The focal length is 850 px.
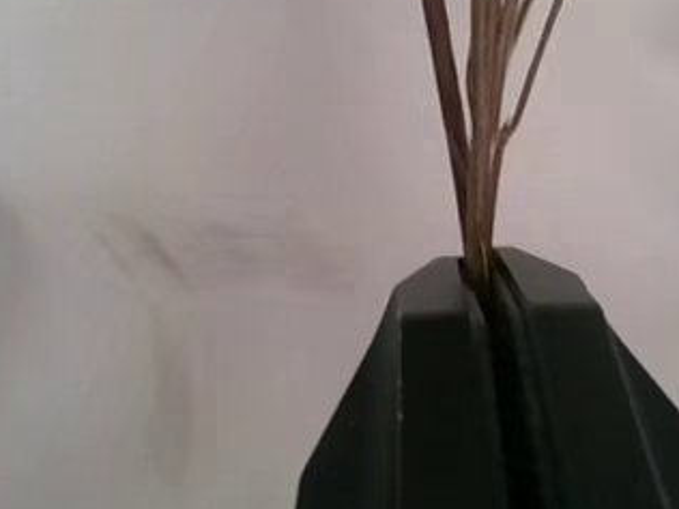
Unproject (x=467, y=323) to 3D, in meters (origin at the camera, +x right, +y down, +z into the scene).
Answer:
(0.012, 0.006, 0.076)

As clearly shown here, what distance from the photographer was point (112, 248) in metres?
0.185

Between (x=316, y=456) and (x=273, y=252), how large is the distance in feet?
0.350

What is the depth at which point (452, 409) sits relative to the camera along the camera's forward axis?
68mm

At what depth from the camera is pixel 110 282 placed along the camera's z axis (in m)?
0.182

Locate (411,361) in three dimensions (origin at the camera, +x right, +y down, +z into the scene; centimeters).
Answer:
(0.6, 0.9, 7.3)

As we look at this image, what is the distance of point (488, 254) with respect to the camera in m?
0.093

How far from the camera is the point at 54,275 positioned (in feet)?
0.606

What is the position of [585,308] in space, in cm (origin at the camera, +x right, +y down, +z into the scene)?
(2.2, 0.5, 7.6)

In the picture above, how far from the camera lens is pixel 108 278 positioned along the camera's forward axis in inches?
7.19

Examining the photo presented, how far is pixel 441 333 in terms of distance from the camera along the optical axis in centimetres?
7.5

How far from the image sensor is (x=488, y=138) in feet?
0.321

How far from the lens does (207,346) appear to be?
0.569 ft
